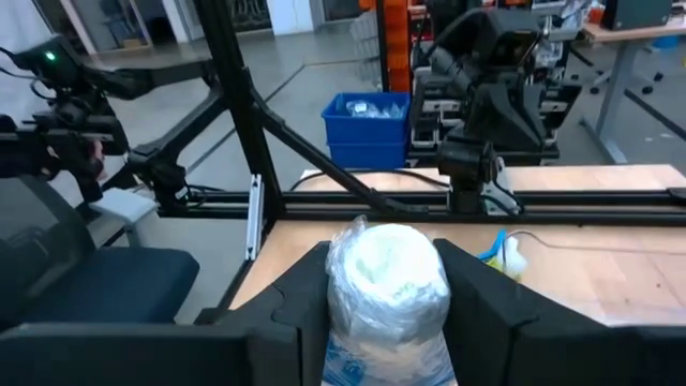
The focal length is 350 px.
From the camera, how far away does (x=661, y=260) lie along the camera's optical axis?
0.48 metres

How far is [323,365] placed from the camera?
0.09m

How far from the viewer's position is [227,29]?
496mm

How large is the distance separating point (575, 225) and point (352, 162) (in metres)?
1.81

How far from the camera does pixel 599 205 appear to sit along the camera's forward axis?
22.68 inches

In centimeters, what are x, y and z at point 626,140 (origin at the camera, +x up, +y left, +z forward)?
(34.6, -181.9, 221.1)

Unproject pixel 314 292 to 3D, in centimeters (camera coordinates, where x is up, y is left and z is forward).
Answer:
(-2.0, 0.6, 7.2)

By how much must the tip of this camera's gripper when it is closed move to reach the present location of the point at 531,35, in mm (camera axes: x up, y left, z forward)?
(170, -168, 219)

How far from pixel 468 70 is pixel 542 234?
332mm

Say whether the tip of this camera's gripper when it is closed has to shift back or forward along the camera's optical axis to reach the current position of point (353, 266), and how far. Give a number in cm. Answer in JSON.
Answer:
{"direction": "back", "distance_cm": 2.6}

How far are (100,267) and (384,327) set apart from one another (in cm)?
127.6

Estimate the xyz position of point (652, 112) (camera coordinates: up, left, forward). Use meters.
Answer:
(0.593, -2.209, 2.462)

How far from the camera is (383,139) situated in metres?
2.20

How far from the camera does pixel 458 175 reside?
0.56 m

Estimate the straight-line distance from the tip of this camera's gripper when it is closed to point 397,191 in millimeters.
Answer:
569

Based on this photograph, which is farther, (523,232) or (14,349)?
(523,232)

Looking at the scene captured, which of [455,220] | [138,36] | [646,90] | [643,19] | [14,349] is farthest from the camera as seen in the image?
[138,36]

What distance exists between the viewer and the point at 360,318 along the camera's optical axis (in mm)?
79

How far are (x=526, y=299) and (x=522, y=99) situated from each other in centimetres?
32.1

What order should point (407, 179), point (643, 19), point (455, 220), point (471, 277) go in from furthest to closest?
point (643, 19)
point (407, 179)
point (455, 220)
point (471, 277)

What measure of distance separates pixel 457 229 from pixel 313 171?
0.37 meters

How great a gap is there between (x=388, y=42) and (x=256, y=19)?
152.44 inches

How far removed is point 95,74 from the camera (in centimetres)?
55.4

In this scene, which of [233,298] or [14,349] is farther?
[233,298]

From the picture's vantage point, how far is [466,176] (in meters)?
0.55

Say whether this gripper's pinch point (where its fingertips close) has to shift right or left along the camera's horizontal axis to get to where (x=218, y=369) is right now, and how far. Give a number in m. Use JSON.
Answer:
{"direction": "left", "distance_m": 0.024}

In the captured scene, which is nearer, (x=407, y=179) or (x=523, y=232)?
(x=523, y=232)
